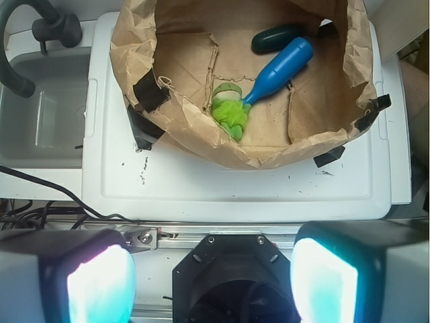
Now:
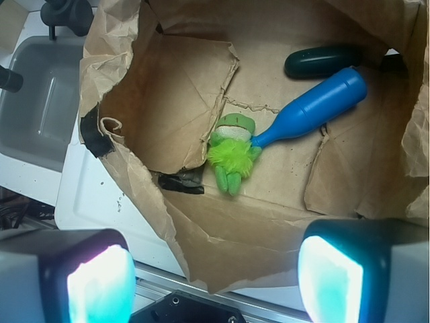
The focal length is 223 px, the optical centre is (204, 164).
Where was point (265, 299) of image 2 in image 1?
[279, 219]
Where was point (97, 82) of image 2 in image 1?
[140, 59]
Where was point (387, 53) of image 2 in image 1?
[321, 24]
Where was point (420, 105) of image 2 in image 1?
[349, 42]
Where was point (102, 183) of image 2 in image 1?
[123, 164]
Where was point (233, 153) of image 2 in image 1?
[232, 110]
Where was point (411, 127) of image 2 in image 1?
[347, 57]
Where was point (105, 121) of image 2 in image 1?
[161, 78]
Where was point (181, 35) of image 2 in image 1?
[166, 33]
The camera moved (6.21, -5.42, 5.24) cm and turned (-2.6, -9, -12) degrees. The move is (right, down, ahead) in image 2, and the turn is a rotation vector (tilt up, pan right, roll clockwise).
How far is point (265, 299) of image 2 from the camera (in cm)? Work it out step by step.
Match in image 1: (279, 219)
Lens distortion: small
Corrected for the turn = (279, 219) rotated by (2.6, 9, 12) degrees = (306, 230)
Disparity in y = 230 - 299 = -69 px
Pixels from centre = 230 - 164 = 66 px
Depth = (focal length * move down - pixels from centre * move ahead) / disparity = (223 * (-5.42) - 66 * 5.24) / (-69) = (-1208.66 - 345.84) / (-69) = -1554.5 / (-69) = 22.5 cm
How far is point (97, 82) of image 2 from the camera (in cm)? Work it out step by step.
Match in image 1: (140, 59)
Lens distortion: small
Corrected for the turn = (140, 59) rotated by (2.6, 9, 12) degrees = (199, 42)
Disparity in x = 199 - 97 = 102 px
Pixels from centre = 199 - 204 = -5 px
Depth = (focal length * move right - pixels from centre * move ahead) / disparity = (223 * 6.21 - (-5) * 5.24) / 102 = (1384.83 - (-26.2)) / 102 = 1411.03 / 102 = 13.8 cm
